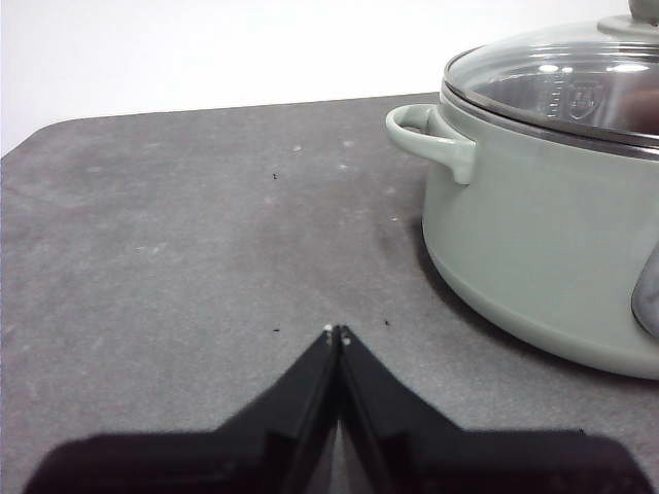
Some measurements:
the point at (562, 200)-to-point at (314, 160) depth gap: 33.2 cm
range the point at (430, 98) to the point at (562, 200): 56.4 cm
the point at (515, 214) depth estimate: 23.3 cm
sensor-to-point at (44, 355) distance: 29.6 cm
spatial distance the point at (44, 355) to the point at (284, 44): 55.8 cm
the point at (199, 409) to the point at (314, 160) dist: 34.7 cm
